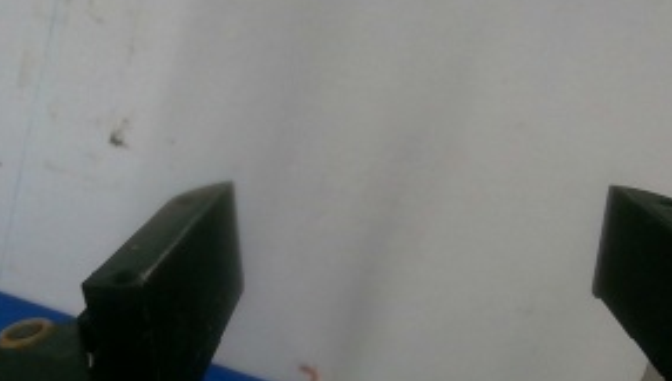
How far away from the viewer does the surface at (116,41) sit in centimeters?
22.6 cm
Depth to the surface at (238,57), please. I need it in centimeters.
22.1 cm
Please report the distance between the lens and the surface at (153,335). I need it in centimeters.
7.2 cm
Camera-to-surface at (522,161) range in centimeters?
21.3 cm
